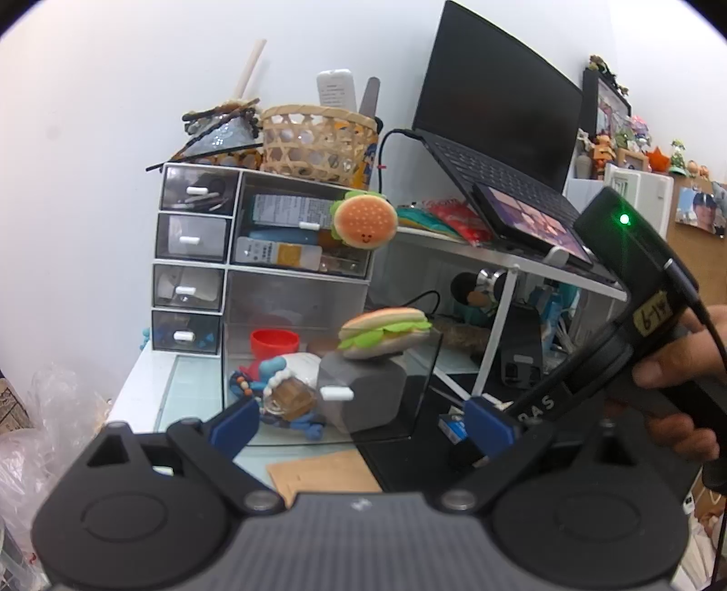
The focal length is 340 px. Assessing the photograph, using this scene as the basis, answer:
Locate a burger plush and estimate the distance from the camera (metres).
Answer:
[363, 223], 0.296 metres

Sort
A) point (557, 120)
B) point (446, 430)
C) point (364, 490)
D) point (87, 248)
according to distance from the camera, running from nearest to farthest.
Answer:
1. point (364, 490)
2. point (446, 430)
3. point (87, 248)
4. point (557, 120)

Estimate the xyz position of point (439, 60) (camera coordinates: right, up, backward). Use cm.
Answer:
(11.1, 37.0, -36.2)

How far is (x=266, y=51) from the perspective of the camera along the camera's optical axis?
1.150 ft

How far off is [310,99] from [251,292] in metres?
0.300

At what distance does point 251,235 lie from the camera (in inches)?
11.82

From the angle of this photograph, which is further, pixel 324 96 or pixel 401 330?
pixel 324 96

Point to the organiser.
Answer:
(191, 255)

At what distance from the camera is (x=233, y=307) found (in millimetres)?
311

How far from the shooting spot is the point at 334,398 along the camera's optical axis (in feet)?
0.655

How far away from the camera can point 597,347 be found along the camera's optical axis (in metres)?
0.125

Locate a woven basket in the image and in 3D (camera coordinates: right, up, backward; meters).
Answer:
(318, 141), at (-0.039, 0.162, -0.271)

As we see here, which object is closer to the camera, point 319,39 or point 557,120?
point 319,39

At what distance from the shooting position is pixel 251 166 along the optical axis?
318mm

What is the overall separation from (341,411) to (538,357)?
0.301 metres

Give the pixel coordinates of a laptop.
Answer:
[495,132]

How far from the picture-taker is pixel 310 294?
1.100ft

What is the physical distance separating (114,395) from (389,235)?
0.474m

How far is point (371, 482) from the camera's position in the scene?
19.2 centimetres

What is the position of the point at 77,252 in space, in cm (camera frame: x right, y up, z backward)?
(-40.9, 9.8, -34.8)

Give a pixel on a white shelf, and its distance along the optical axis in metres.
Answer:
(522, 264), 0.282 metres
